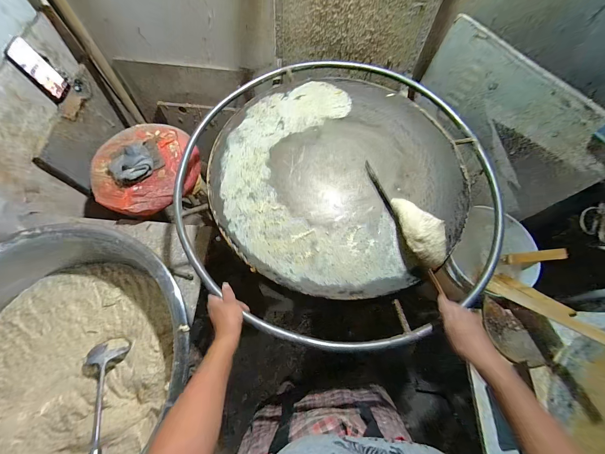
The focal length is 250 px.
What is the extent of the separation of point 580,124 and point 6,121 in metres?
1.55

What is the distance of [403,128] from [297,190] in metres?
0.36

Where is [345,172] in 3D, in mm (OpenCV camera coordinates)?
(108, -136, 634)

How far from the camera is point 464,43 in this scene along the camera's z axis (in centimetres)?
78.1

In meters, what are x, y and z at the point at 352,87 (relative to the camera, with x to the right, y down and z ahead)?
(0.149, -0.414, 0.757)

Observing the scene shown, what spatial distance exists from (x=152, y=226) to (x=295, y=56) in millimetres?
765

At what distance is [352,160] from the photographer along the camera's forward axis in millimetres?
650

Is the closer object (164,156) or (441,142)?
(441,142)

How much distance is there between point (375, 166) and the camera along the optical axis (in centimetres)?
64.0

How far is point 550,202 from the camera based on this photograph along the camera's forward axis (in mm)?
837

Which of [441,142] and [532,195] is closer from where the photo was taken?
[441,142]

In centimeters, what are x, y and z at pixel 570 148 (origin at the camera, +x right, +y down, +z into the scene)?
(75.4, -22.2, 71.6)

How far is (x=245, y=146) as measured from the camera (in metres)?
0.66

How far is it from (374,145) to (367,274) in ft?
1.15

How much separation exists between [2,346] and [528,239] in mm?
1424

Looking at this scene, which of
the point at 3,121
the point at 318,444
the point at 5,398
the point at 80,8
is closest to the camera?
the point at 318,444

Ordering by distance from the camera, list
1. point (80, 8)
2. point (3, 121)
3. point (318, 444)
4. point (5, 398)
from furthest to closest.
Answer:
point (80, 8) > point (3, 121) > point (5, 398) > point (318, 444)

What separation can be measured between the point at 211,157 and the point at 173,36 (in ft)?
1.92

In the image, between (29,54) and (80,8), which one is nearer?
(29,54)

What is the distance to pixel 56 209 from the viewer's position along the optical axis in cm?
84.5

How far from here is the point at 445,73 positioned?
86.7 centimetres

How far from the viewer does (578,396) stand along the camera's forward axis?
23.86 inches

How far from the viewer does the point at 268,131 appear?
0.68m
